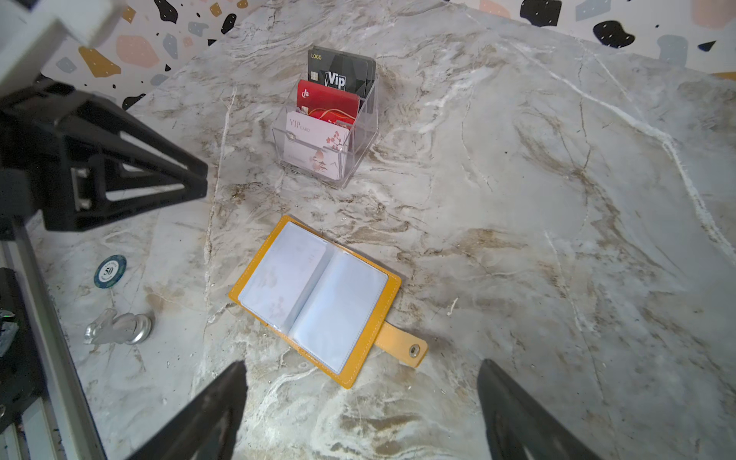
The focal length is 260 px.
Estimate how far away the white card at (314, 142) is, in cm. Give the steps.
Physical span ≈ 5.9 cm
Edges: (306, 169), (322, 120)
Apparent span = √((322 - 306)² + (169 - 120)²) = 52 px
Depth = focal length · physical span / apparent span = 260 · 5.9 / 52 = 29.5 cm
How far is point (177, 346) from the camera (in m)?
0.269
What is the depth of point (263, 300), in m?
0.263
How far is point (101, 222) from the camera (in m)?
0.171
